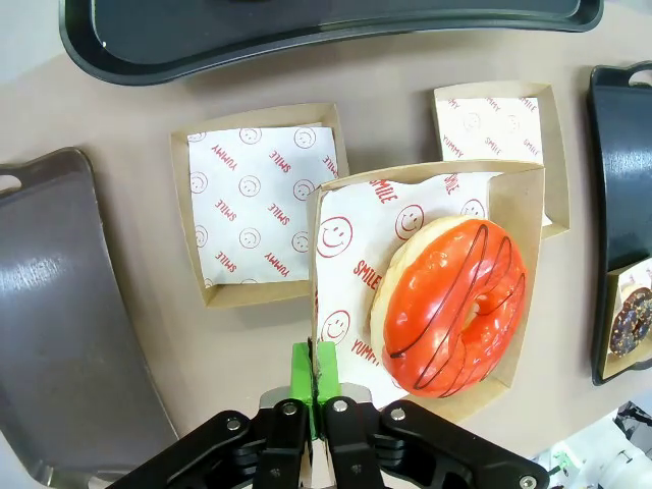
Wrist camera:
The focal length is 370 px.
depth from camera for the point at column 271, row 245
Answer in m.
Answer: 0.308m
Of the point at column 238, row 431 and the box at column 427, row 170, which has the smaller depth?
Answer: the point at column 238, row 431
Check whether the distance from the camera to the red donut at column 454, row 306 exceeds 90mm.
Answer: yes
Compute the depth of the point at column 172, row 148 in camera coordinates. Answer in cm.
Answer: 27.9cm
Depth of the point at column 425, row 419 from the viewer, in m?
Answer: 0.092m
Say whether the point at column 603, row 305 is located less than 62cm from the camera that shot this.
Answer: yes
